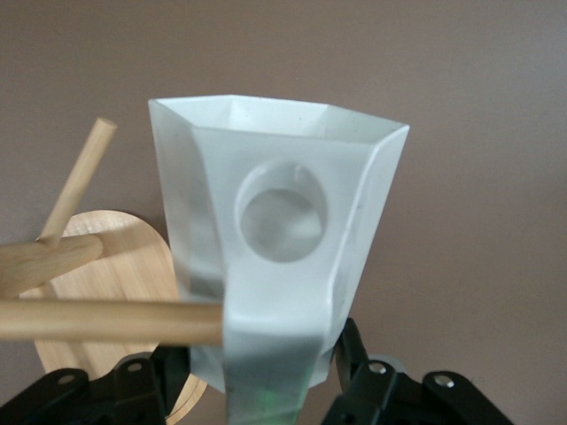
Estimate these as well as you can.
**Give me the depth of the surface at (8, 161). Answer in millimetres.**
300 millimetres

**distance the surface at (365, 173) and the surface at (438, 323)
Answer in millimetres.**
421 millimetres

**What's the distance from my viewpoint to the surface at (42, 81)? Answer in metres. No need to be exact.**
0.31 metres

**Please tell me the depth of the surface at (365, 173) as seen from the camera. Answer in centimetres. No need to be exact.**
9 centimetres

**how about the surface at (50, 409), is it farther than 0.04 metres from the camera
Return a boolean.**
true

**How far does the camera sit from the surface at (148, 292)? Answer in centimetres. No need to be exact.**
32 centimetres

